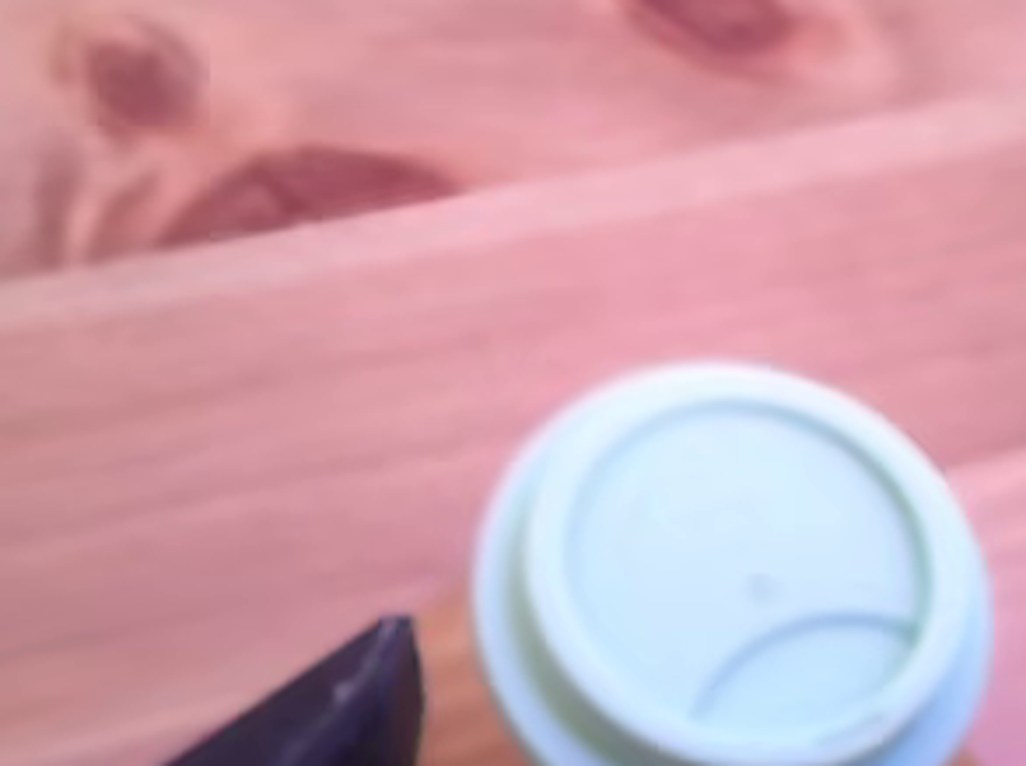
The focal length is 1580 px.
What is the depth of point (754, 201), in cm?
18.0
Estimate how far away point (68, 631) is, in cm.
14.1
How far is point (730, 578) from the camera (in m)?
0.11
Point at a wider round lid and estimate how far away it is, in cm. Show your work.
Position in the image: (747, 592)
Edges: (527, 521), (968, 619)
Apparent span = sqrt((968 - 527)^2 + (619 - 521)^2) = 452 px
Real span: about 3.0 cm
Distance from the camera = focal length * real span / apparent span = 1580 * 3.0 / 452 = 10.5 cm
